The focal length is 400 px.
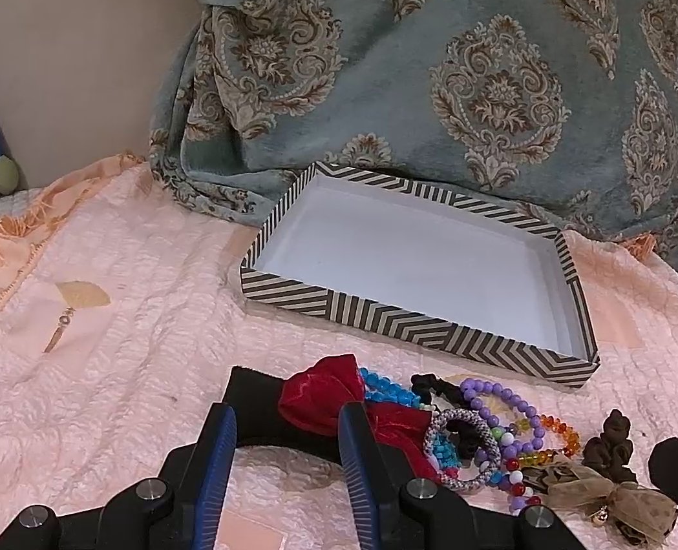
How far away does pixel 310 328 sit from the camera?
0.328 meters

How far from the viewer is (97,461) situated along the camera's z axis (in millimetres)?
193

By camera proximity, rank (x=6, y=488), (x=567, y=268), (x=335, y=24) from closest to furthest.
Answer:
(x=6, y=488), (x=567, y=268), (x=335, y=24)

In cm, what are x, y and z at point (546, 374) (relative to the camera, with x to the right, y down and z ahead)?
(18.3, 8.1, 30.4)

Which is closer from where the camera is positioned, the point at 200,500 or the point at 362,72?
the point at 200,500

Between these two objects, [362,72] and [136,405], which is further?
[362,72]

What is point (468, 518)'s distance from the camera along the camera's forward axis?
6.5 cm

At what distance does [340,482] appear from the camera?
22.0 cm

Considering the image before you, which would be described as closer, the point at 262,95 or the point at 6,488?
the point at 6,488

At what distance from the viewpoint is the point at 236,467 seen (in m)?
0.218

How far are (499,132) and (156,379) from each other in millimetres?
498

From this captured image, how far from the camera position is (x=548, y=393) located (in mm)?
298

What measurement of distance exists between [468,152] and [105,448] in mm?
504

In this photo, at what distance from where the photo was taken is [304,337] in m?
0.319

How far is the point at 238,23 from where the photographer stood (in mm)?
393

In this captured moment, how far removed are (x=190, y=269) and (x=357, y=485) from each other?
31.4cm

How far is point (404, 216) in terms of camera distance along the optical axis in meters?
0.463

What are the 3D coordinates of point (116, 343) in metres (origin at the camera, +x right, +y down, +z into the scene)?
(-0.185, 0.055, 0.290)

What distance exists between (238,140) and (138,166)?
14.9cm

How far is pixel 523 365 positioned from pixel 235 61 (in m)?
0.437

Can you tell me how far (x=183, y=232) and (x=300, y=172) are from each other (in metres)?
0.169

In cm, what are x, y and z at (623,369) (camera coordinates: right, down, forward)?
(30.0, 8.8, 32.7)

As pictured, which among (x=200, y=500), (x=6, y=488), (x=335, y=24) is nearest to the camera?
(x=200, y=500)
